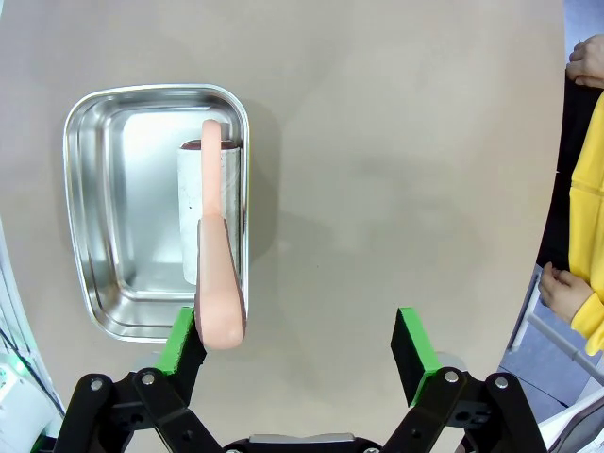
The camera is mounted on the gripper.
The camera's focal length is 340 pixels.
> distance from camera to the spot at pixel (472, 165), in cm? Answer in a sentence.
Seen from the camera, the spot at pixel (472, 165) lies at a depth of 30.4 centimetres.
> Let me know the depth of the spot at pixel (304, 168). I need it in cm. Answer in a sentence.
The depth of the spot at pixel (304, 168) is 27.8 centimetres.
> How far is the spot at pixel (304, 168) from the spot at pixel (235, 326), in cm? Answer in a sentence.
As the crow flies, the spot at pixel (304, 168) to the spot at pixel (235, 326) is 17.9 centimetres.
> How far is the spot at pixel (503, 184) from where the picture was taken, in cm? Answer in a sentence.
From the look of it, the spot at pixel (503, 184) is 31.8 centimetres from the camera.
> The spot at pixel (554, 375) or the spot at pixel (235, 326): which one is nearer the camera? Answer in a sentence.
In the depth comparison of the spot at pixel (554, 375) and the spot at pixel (235, 326), the closer one is the spot at pixel (235, 326).
